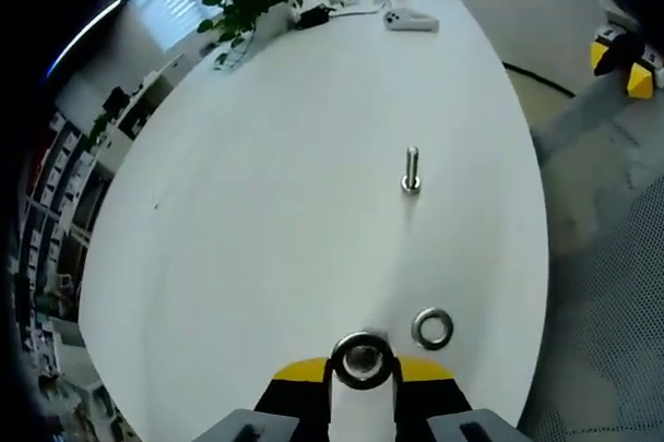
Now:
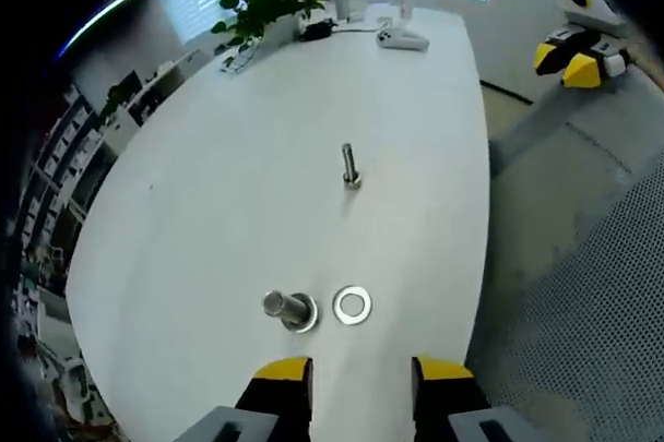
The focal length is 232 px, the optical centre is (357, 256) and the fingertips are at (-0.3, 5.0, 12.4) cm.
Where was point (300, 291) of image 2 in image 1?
[371, 320]
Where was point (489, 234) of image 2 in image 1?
[548, 235]
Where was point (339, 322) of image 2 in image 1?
[417, 347]
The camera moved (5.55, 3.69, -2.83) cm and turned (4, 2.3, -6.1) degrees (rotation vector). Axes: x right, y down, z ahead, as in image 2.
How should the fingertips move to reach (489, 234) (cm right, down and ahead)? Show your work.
Match in image 1: (548, 235)
Lens distortion: too large to triangulate
Depth ~ 23.7 cm
Right of the camera ~ 15.3 cm
Down from the camera ~ -2.6 cm
From the fingertips = (right, down, depth) - fingertips = (15.3, -2.6, 23.7) - (-0.3, 5.0, 12.4) = (15.6, -7.6, 11.3) cm
Between the fingers? no
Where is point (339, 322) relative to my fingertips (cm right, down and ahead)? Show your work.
Match in image 1: (417, 347)
Lens distortion: too large to triangulate
Depth ~ 21.1 cm
Right of the camera ~ -1.8 cm
Down from the camera ~ 6.2 cm
From the fingertips = (right, down, depth) - fingertips = (-1.8, 6.2, 21.1) - (-0.3, 5.0, 12.4) = (-1.5, 1.2, 8.7) cm
Between the fingers? no
